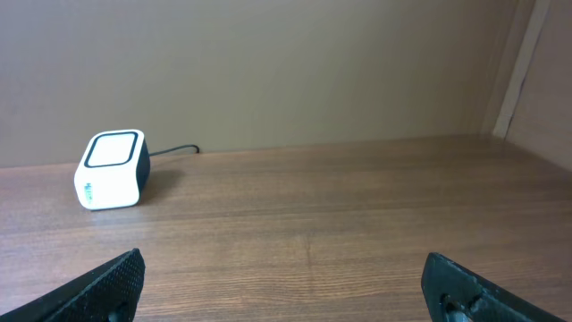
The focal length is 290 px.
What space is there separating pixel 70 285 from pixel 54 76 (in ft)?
2.056

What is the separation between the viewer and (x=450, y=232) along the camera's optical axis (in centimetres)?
37.3

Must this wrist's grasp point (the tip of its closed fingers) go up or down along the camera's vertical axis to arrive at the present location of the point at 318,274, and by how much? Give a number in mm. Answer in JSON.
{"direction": "down", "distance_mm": 92}

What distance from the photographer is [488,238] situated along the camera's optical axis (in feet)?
1.181

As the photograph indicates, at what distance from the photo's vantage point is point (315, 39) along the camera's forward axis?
21.38 inches

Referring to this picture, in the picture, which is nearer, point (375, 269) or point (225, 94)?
point (375, 269)

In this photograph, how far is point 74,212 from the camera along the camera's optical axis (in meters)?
0.444

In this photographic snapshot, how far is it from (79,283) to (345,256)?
0.312 m

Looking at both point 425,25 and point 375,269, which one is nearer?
point 375,269

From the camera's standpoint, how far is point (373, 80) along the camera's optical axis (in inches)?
23.10

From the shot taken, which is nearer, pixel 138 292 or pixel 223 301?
pixel 138 292

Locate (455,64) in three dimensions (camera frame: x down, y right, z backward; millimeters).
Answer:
(-193, 349, -584)

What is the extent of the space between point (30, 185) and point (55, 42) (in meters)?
0.262

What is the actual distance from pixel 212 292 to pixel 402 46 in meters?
0.537

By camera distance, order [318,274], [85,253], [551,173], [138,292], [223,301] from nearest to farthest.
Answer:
1. [138,292]
2. [223,301]
3. [318,274]
4. [85,253]
5. [551,173]

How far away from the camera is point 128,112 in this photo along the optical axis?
57.7 cm

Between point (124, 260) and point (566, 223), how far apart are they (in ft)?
1.696

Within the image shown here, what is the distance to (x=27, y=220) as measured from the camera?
0.432 metres

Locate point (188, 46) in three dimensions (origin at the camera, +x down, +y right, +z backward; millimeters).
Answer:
(-207, -175, -530)

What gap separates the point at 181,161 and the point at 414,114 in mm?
503

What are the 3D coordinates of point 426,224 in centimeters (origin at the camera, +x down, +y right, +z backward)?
(8.6, 19.3, -38.9)

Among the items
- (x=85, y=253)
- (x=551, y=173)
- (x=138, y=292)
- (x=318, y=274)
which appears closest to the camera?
(x=138, y=292)

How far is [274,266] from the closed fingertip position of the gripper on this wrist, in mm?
255

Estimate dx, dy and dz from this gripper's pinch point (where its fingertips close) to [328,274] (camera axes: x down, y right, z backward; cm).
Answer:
(9.2, 5.0, -22.6)

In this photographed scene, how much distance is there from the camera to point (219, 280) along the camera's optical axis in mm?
318

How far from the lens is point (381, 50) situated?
56.1cm

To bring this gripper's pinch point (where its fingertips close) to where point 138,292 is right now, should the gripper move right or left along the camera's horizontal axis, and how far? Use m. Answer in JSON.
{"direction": "left", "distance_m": 0.046}
